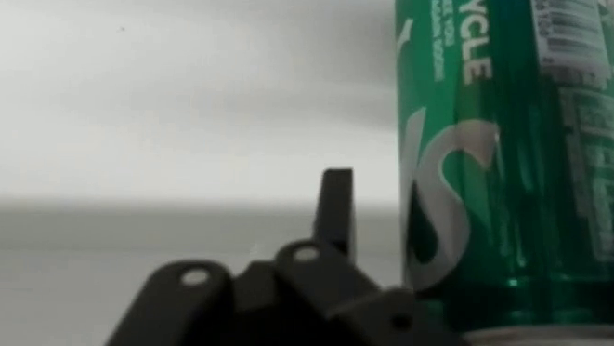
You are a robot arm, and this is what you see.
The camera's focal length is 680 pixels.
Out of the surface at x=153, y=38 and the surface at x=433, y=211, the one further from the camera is the surface at x=153, y=38.
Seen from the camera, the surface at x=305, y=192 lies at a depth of 13.3 in.
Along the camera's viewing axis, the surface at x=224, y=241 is 16.2 in out.
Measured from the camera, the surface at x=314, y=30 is 8.5 in away.
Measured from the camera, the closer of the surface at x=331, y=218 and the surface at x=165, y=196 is the surface at x=331, y=218.
